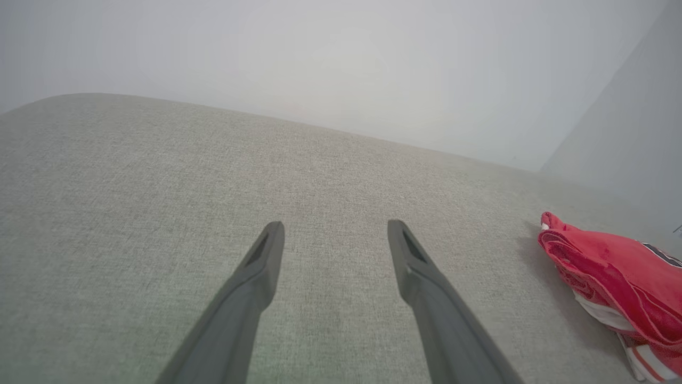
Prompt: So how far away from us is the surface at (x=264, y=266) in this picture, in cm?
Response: 7.8 cm

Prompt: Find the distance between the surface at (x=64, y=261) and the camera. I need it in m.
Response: 0.153 m

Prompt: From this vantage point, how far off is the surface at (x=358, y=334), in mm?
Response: 156 mm

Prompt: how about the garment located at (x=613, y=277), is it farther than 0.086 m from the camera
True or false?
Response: True

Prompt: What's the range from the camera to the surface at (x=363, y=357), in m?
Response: 0.148 m

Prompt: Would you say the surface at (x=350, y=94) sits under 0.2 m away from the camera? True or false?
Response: False

